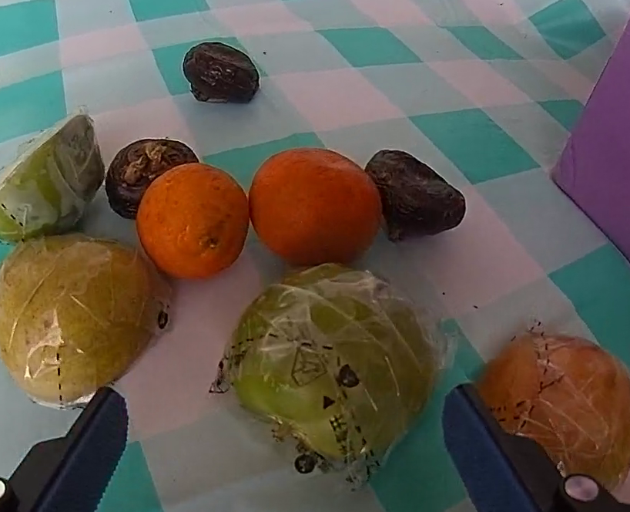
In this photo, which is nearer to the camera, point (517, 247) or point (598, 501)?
point (598, 501)

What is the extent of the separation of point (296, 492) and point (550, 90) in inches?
12.70

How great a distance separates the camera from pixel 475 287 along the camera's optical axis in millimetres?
177

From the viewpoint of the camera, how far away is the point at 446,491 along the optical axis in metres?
0.126

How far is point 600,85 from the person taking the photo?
185 millimetres

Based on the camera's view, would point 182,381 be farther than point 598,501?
Yes

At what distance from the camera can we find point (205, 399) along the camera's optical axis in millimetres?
136

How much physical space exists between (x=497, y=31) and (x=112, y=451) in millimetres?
421

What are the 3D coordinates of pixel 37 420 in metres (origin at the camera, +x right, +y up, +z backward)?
(-0.084, -0.050, -0.121)

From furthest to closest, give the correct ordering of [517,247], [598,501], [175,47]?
[175,47]
[517,247]
[598,501]

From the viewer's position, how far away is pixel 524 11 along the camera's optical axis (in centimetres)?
37.7

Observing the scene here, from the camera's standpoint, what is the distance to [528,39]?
0.367m

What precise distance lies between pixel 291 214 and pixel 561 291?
120 millimetres

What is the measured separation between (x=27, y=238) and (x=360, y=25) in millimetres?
276

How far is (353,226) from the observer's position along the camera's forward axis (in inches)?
5.98

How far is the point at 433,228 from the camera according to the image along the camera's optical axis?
0.173m

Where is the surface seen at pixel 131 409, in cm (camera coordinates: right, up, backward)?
(-5.5, -4.6, -13.0)

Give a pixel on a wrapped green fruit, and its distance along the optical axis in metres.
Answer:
[336,365], 0.111 metres
